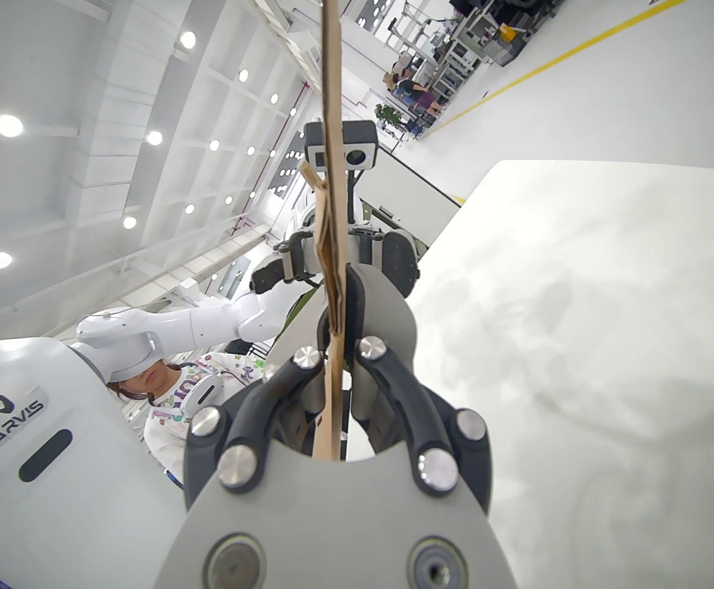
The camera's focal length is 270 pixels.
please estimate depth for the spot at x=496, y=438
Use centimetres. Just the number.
24.3
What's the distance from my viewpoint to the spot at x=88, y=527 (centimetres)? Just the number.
29.3
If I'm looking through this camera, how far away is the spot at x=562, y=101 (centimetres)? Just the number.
140.3
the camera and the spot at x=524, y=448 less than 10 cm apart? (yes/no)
no
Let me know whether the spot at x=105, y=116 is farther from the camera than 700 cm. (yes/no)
no
